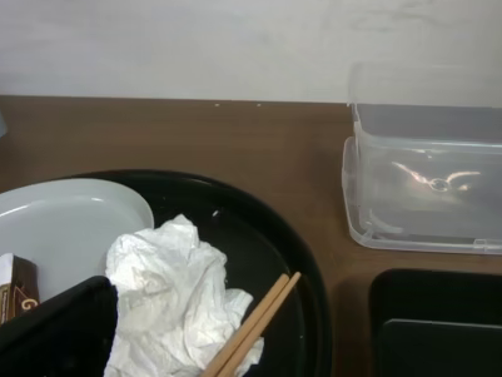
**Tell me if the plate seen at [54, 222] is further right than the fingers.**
nope

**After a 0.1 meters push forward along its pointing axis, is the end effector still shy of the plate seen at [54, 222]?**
yep

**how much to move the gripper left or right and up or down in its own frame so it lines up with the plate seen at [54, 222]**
left 0.228 meters, down 0.137 meters

